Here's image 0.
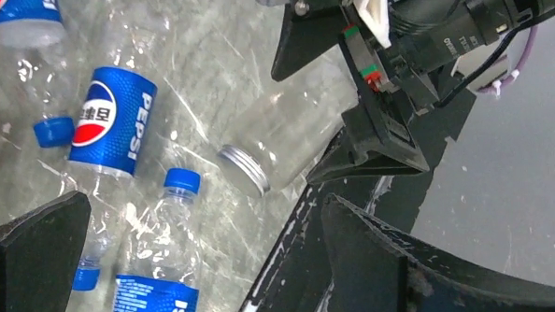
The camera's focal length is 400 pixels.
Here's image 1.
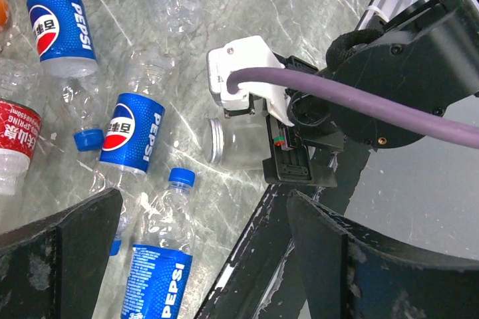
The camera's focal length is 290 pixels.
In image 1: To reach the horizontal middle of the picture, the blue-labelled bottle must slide right.
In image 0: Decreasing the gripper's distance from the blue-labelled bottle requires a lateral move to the left.
